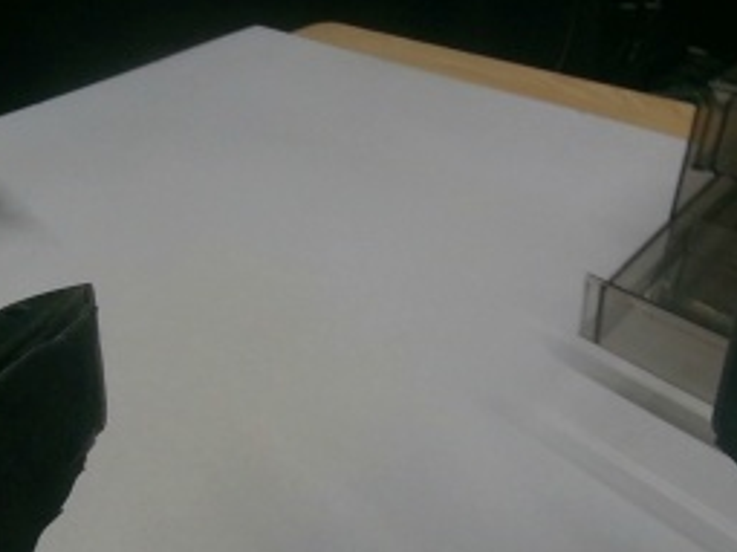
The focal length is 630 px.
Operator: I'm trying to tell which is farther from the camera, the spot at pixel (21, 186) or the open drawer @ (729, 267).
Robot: The spot at pixel (21, 186) is deeper.
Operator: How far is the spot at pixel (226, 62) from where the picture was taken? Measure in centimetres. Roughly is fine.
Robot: 61 cm.
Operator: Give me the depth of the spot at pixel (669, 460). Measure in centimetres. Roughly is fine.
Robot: Depth: 23 cm.
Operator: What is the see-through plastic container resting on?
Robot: It is resting on the white surface.
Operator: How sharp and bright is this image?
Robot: Dim and somewhat blurry
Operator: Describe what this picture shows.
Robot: A mostly bare white surface with a light wooden edge behind it, a clear smoky plastic container at the right, and dark gripper fingers at the sides.
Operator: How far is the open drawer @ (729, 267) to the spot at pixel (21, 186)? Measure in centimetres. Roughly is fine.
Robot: Around 43 cm.
